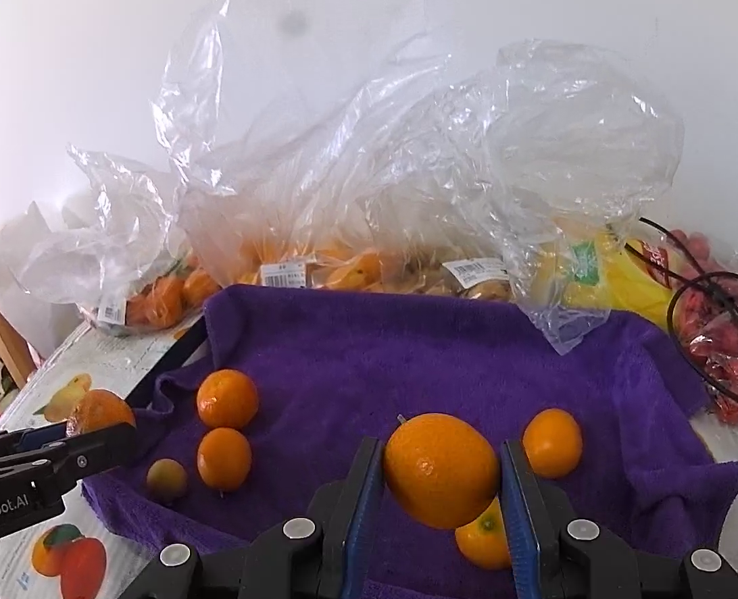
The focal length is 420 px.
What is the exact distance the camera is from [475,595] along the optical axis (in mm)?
142

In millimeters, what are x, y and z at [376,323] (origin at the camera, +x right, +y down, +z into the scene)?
(5, 18, 314)

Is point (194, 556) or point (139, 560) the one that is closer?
point (194, 556)

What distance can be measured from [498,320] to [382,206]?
112 millimetres

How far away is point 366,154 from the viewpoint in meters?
0.257

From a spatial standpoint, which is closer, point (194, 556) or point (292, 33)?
point (194, 556)

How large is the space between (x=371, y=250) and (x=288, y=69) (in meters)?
0.154

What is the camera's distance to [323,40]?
0.246 m

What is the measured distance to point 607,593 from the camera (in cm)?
4.7

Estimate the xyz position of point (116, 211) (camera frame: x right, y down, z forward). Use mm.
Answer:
(-207, -75, 288)

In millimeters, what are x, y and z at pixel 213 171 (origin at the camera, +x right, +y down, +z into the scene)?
(-64, -52, 154)

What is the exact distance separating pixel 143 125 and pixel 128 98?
0.160 ft

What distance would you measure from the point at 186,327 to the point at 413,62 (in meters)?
0.313

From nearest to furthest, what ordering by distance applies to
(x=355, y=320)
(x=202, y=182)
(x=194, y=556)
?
(x=194, y=556) → (x=202, y=182) → (x=355, y=320)

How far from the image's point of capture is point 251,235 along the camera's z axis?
332 mm

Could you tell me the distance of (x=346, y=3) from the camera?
24.5 cm

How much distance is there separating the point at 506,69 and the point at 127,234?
29.1 centimetres

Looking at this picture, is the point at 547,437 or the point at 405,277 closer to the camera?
the point at 547,437

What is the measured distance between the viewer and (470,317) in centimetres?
28.4

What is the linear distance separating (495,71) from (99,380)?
1.287 ft

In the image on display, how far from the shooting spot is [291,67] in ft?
0.831

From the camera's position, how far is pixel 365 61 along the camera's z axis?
247 mm

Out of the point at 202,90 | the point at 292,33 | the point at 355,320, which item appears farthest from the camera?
the point at 355,320
